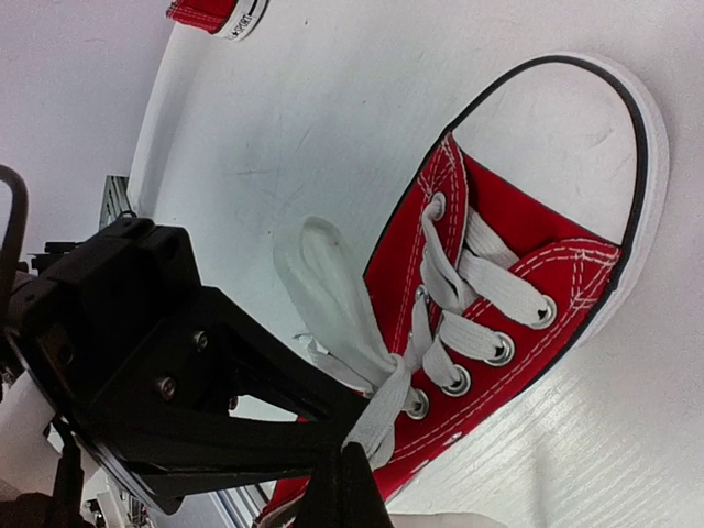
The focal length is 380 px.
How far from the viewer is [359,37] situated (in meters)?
0.20

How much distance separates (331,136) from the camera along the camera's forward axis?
213 millimetres

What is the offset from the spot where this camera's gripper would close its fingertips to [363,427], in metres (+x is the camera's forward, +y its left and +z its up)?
(0.006, -0.003, 0.006)

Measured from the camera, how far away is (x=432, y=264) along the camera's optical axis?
12.1 centimetres

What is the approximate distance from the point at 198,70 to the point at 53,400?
0.37m

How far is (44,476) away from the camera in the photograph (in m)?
0.09

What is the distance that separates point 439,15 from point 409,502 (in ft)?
0.84

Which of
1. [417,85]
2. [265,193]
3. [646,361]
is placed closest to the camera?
[646,361]

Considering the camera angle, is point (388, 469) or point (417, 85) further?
point (417, 85)

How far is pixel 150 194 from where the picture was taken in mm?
461

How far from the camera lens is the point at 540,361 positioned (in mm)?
99

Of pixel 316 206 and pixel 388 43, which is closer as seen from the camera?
pixel 388 43

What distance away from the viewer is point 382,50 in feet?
0.60

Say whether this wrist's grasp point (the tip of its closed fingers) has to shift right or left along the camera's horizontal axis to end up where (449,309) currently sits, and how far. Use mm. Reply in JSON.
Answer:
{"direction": "right", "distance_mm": 31}

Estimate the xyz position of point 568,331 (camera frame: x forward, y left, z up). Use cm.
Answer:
(9.5, -6.4, -1.9)

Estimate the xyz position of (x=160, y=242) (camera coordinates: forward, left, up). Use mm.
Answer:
(113, 59, 7)

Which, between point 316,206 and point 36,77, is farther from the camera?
point 36,77

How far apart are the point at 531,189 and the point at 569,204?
1.2 centimetres

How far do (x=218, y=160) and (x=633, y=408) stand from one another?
13.20 inches

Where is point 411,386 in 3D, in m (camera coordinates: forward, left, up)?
(0.115, -0.022, -0.039)

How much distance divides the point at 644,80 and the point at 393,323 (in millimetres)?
139

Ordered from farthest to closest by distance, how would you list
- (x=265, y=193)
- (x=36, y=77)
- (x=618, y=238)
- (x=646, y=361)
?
1. (x=36, y=77)
2. (x=265, y=193)
3. (x=646, y=361)
4. (x=618, y=238)

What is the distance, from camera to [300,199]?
0.23 m

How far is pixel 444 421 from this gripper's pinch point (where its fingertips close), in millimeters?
31

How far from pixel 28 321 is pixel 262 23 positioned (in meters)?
0.29

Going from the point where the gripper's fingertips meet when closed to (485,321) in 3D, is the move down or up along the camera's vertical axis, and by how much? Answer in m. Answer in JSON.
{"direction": "up", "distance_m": 0.035}

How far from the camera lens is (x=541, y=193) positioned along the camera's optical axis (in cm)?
9.2
